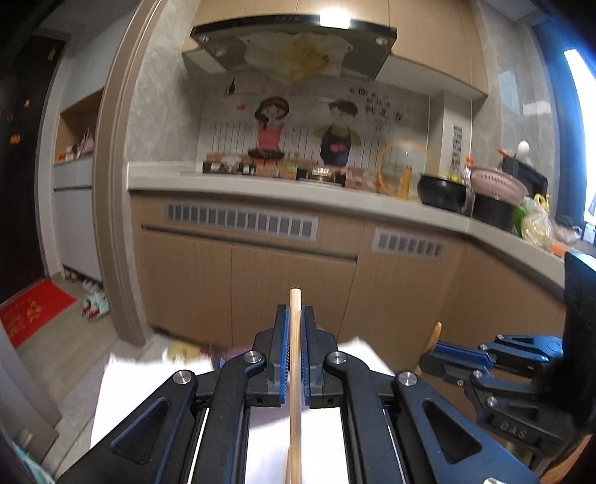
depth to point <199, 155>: 1.27 m
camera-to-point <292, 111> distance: 1.13 m
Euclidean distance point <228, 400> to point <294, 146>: 1.31 m
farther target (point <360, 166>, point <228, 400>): point <360, 166>
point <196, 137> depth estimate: 1.20 m
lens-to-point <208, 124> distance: 1.20 m
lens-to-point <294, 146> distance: 1.20 m
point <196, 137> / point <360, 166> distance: 1.00 m
